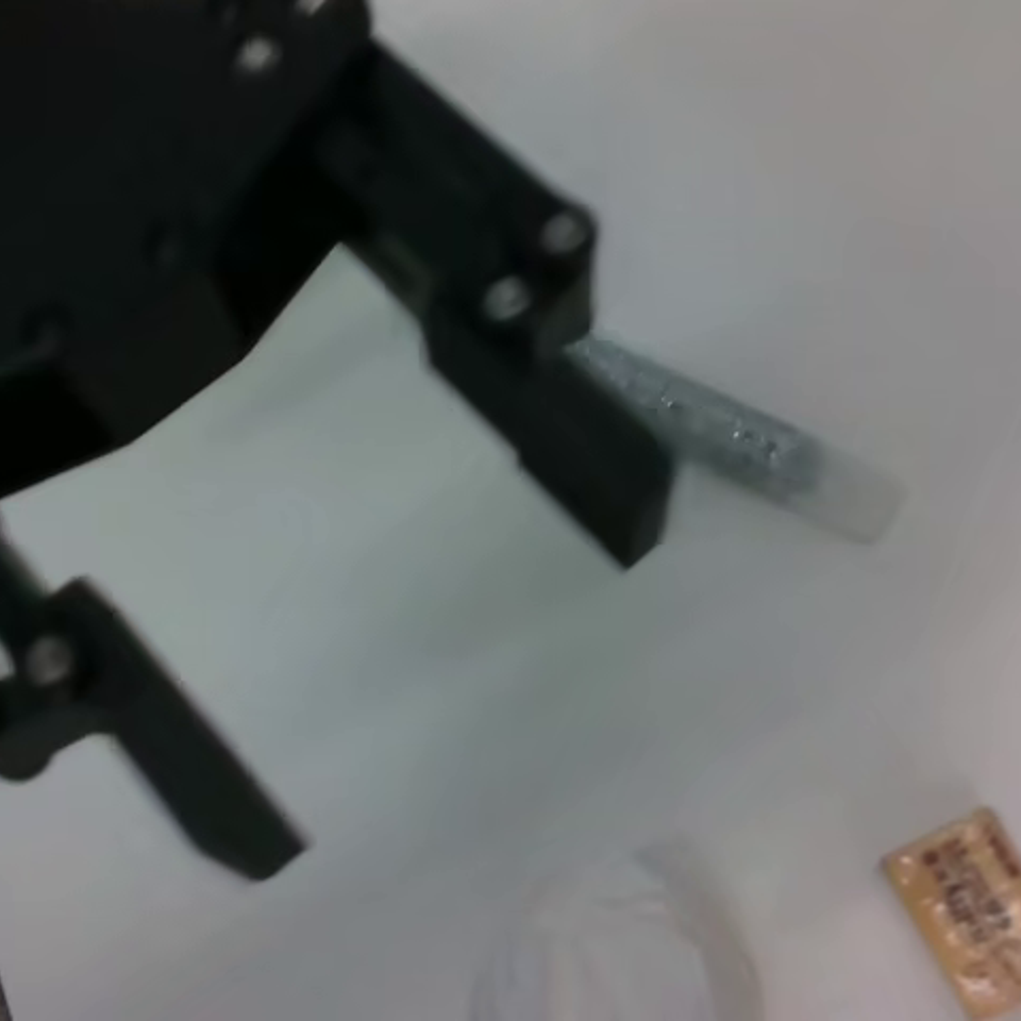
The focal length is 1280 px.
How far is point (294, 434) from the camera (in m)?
0.325
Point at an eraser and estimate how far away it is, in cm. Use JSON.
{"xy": [979, 913], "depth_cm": 23.1}
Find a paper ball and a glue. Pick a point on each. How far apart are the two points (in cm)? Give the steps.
Paper ball: at (620, 945), depth ≈ 25.9 cm
Glue: at (726, 437), depth ≈ 27.9 cm
Gap in the image plane ≈ 10.6 cm
Depth gap = 27.9 − 25.9 = 2.0 cm
Straight-line distance = √(gap in the image plane² + depth gap²) = √(10.6² + 2.0²) = 10.8 cm
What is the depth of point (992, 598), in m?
0.258
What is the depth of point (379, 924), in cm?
27.7
